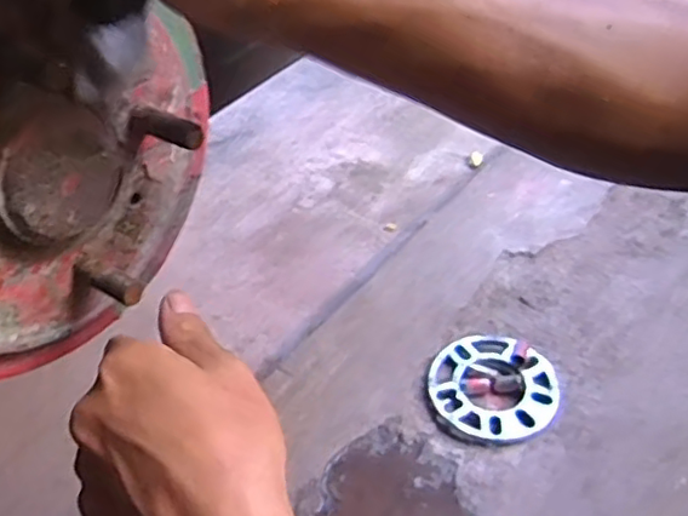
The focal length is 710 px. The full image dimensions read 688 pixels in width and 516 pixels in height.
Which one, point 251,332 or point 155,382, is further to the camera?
point 251,332

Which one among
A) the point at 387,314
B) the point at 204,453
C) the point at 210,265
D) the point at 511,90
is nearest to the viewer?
the point at 204,453

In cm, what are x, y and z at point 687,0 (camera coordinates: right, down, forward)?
(12.9, -9.7, 27.5)

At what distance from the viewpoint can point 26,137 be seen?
0.823 ft

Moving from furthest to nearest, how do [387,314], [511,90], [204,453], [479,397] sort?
1. [387,314]
2. [479,397]
3. [511,90]
4. [204,453]

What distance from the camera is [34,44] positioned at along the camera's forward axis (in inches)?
9.95

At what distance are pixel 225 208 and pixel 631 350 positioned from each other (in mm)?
753

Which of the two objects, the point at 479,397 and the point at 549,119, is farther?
the point at 479,397

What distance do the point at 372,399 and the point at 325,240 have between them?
1.389 feet

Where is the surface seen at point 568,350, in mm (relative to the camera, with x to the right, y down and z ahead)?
(291, 120, 940)

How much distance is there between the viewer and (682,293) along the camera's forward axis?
1000 mm

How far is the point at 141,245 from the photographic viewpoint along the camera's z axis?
334 millimetres

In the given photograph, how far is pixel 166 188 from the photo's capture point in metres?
0.333

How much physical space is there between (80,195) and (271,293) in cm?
89.1

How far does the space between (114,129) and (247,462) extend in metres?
0.153

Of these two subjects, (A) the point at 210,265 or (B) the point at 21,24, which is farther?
(A) the point at 210,265

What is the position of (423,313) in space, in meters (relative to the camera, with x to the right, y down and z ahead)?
(0.110, 0.077, 0.997)

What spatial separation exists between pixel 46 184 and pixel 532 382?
73.7cm

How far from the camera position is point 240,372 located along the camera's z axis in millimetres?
266

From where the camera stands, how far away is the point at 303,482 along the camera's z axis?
809 millimetres

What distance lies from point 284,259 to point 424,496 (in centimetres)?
53.8

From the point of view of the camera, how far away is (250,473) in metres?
0.229

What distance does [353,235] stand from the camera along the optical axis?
1.259m
